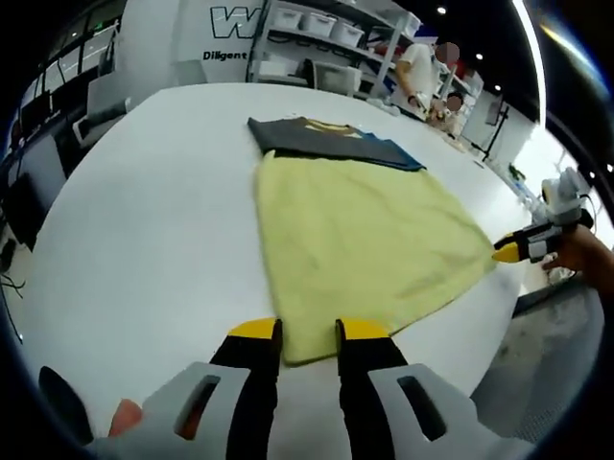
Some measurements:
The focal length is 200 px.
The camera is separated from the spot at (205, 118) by 33.4 centimeters.
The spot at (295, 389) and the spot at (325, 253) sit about 10.6 centimeters from each other.
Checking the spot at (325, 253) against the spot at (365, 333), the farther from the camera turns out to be the spot at (325, 253).
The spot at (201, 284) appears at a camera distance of 12.4 centimeters.
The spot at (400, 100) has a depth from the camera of 121.7 centimeters.
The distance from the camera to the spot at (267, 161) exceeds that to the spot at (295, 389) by 14.0 centimeters.
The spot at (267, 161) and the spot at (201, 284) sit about 16.4 centimeters from each other.
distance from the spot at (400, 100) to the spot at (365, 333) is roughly 166.5 centimeters
